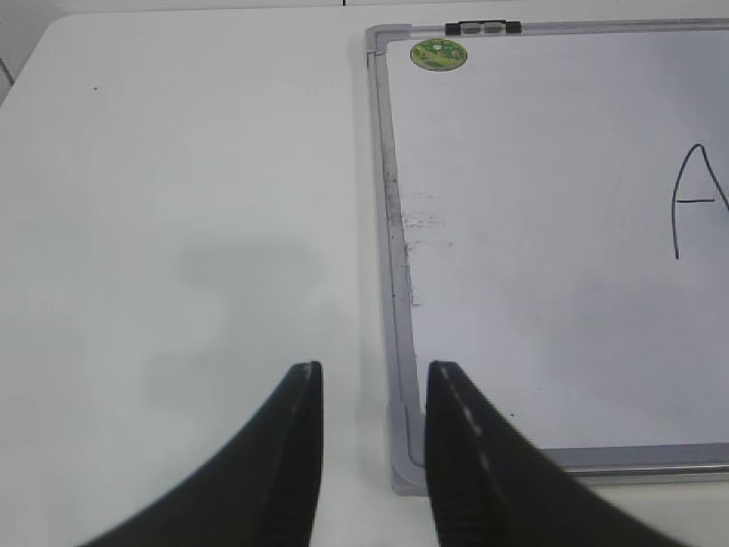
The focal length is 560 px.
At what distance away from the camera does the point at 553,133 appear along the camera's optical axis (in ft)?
1.569

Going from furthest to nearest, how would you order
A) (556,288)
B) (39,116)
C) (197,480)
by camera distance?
(39,116) > (556,288) > (197,480)

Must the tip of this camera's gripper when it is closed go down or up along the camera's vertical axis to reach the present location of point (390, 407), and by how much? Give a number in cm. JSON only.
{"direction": "down", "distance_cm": 5.5}

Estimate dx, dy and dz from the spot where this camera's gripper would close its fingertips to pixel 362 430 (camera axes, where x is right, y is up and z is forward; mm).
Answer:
(-4, -67, 206)

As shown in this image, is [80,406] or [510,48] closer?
[80,406]

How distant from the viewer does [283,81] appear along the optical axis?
540mm

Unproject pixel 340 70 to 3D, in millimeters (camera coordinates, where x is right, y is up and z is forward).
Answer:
(-24, 180, 551)

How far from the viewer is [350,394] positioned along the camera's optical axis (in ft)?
1.113

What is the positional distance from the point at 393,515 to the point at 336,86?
0.384 m

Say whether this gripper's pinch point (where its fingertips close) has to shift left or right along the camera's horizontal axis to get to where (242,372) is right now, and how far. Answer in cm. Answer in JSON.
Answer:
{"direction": "left", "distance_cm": 7.9}

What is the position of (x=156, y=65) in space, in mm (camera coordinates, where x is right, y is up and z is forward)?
(-205, 186, 558)

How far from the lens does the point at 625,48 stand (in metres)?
0.556

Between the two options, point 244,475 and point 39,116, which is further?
point 39,116

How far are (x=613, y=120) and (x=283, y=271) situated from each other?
315mm

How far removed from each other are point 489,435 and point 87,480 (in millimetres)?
296

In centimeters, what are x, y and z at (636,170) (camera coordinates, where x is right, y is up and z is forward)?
(21.6, 6.6, 44.9)

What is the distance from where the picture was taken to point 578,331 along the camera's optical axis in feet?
1.179

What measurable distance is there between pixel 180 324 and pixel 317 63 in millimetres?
310

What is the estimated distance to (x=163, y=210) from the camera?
436 millimetres

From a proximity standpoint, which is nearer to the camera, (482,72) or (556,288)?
(556,288)

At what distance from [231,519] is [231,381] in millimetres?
292

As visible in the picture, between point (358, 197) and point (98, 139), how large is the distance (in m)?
0.236

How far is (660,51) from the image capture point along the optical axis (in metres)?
0.551

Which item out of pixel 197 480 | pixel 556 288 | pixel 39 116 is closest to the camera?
pixel 197 480

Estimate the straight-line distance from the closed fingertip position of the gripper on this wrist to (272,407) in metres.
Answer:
0.032

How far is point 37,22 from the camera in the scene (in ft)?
2.046

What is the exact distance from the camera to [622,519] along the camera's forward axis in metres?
0.067
